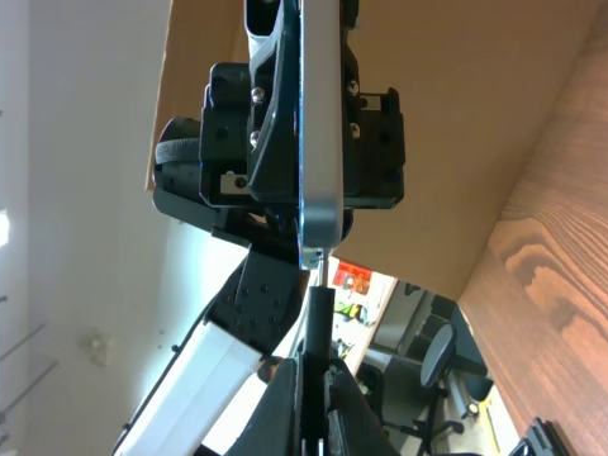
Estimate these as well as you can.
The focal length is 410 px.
**The point at (478,411) is how far from the camera? I need it in m.**
1.94 m

**Who's closer to the camera, the point at (384,234) or the point at (61,428)?**
the point at (384,234)

**what is distance of the point at (475,161) to the camera
I need it in m.**
0.75 m

